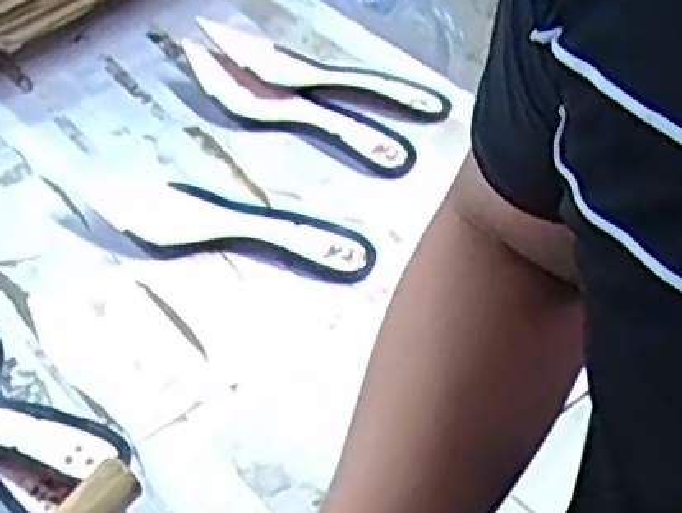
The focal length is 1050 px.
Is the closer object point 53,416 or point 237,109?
point 53,416

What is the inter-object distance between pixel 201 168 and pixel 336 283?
0.18 metres

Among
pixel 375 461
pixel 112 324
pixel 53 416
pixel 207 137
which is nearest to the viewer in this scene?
pixel 375 461

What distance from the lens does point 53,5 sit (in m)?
0.98

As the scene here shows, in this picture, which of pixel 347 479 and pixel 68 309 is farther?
pixel 68 309

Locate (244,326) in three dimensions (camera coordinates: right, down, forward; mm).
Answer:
(-72, 52, 781)

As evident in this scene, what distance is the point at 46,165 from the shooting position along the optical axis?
3.024 ft

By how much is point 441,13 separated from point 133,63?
0.66 meters

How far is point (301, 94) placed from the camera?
38.69 inches

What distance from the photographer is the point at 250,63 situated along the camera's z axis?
3.263 feet

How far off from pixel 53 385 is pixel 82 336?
0.175 ft

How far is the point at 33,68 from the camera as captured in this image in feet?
3.29

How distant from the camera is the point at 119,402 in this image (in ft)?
2.38

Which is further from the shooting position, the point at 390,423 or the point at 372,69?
the point at 372,69

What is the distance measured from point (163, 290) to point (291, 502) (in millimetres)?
223

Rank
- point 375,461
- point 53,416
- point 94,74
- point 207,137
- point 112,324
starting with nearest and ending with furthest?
point 375,461 < point 53,416 < point 112,324 < point 207,137 < point 94,74

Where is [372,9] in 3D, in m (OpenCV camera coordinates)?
(0.046, -0.368, 1.544)

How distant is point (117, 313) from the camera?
0.80 metres

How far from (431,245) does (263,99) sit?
0.50 metres

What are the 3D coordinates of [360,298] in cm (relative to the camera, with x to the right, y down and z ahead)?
(1.5, 3.2, 79.9)

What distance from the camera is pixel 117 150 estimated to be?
0.94 m

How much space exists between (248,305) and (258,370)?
73mm

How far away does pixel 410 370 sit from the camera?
0.48m
